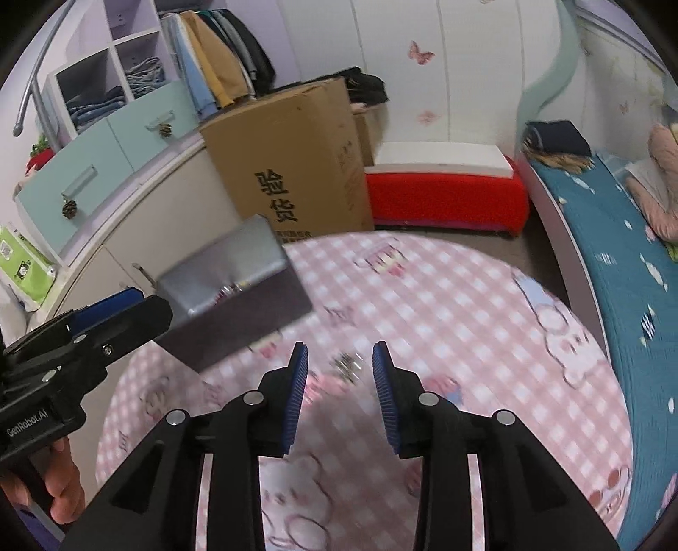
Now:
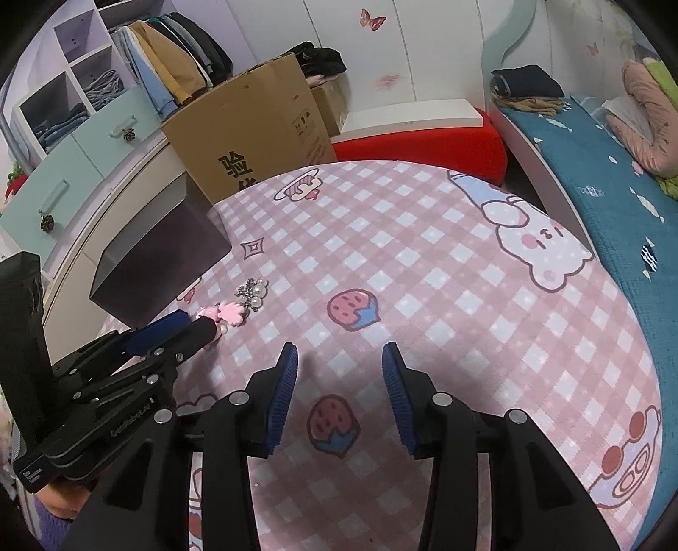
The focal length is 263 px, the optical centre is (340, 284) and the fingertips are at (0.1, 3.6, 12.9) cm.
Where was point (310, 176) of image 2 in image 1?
[390, 246]
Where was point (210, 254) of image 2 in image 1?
[291, 309]
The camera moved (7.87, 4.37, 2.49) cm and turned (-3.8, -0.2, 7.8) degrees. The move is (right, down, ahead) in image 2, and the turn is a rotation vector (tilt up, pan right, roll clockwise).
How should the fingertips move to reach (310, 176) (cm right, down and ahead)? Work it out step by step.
In image 1: (390, 246)
Lens distortion: small
With the camera's turn undone = (390, 246) rotated by (3.8, 0.2, -7.8) degrees = (385, 221)
Shift in x = 385 - 310 = 75 px
Pixels from centre = 385 - 340 = 45 px
Depth = (focal length · move right - pixels from centre · move ahead) / shift = (263 · 7.87 - 45 · 2.49) / 75 = (2069.81 - 112.05) / 75 = 1957.76 / 75 = 26.1 cm
Right of the camera ≈ -3.1 cm
Down from the camera ≈ -11.5 cm
Offset = (right, down, depth) - fingertips = (-3.1, -11.5, 26.1) - (0.1, 3.6, 12.9) = (-3.2, -15.1, 13.2) cm
Would the fingertips close on that exact spot? no
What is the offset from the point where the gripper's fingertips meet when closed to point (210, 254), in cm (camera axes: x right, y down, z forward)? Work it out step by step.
In image 1: (291, 309)
Lens distortion: too large to triangulate
Estimated depth ≈ 21.3 cm
Right of the camera ≈ -11.6 cm
Down from the camera ≈ -2.7 cm
Offset = (right, down, depth) - fingertips = (-11.6, -2.7, 21.3) - (0.1, 3.6, 12.9) = (-11.7, -6.3, 8.4) cm
Would the fingertips close on that exact spot? no
